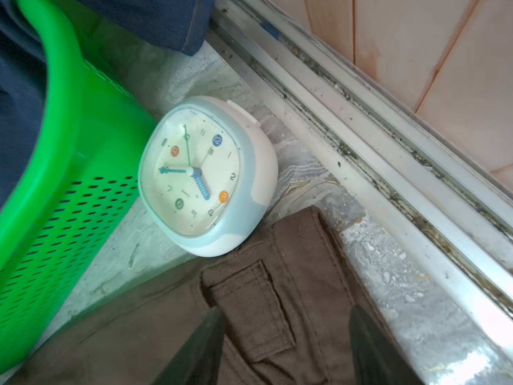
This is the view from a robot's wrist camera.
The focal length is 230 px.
(1) Compute the distance along the gripper's forward axis from the finger tips to the small clock.
Solution: The fingertips would come level with the small clock after a forward move of 8.8 cm.
(2) Compute the distance along the gripper's forward axis from the finger tips to the stitched back pocket.
Solution: The fingertips would come level with the stitched back pocket after a forward move of 5.1 cm.
(3) The small clock right of the gripper? Reply YES or NO.
Solution: NO
(4) Please check if the fingers are aligned to the stitched back pocket within 3 cm. Reply YES or NO.
Solution: NO
(5) The small clock: does the gripper go up or down in its camera picture to point straight at it?
Solution: In this camera frame, the fingers aim at the small clock once they move up.
